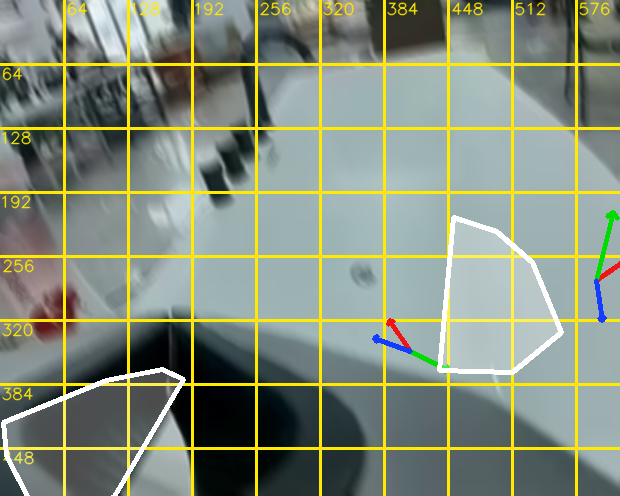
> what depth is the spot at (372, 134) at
Approx. 136.9 cm.
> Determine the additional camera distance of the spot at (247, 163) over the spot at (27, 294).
Approx. 57.7 cm.
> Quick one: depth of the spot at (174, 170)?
Approx. 218.0 cm.
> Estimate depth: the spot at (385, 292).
Approx. 101.8 cm.
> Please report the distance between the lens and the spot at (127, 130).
Approx. 283.4 cm.
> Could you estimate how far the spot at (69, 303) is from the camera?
Approx. 22.7 cm.
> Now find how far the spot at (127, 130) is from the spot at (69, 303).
Approx. 326.6 cm.
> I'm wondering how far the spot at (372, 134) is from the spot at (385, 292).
Approx. 66.6 cm.
